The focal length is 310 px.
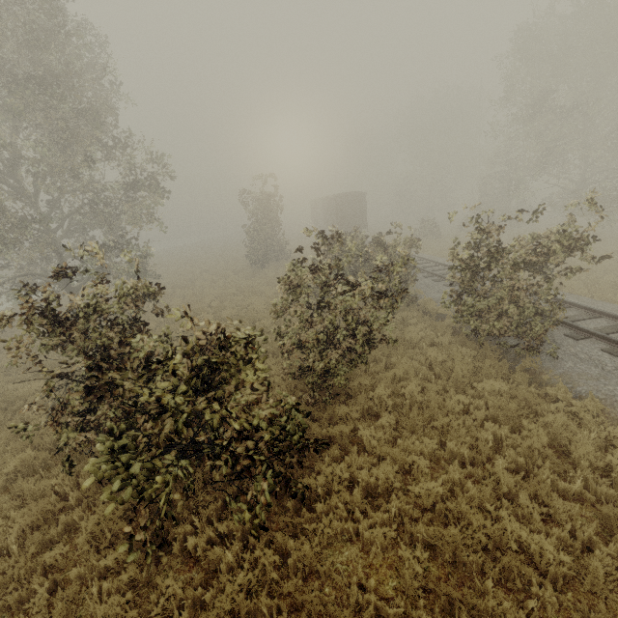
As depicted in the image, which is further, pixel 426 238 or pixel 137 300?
pixel 426 238

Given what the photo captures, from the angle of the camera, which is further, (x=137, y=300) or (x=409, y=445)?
(x=409, y=445)

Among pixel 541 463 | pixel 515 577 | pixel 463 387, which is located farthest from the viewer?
pixel 463 387

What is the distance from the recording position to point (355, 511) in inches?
203

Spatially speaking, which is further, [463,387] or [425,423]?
[463,387]

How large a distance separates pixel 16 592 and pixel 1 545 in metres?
1.32

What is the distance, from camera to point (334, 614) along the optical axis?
3.86 metres

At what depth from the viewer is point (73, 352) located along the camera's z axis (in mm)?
5215

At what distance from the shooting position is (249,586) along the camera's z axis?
13.5ft

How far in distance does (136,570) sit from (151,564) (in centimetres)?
25

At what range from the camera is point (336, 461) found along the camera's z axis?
6480mm

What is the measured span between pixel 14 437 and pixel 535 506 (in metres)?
11.4

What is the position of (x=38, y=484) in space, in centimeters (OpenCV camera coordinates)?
(-554, 358, 632)

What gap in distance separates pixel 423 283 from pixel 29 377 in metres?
17.2

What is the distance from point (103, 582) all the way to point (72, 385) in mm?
3119

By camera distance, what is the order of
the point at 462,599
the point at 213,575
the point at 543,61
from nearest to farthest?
the point at 462,599
the point at 213,575
the point at 543,61

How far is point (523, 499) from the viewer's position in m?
4.84

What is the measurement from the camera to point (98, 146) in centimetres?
1328

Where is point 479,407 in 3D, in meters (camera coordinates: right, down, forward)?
(4.04, 2.34, 7.32)

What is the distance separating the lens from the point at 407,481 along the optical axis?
5844 mm

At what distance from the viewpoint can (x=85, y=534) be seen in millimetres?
4953

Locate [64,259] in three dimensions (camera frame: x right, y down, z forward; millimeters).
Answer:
(-12415, -2522, 15672)
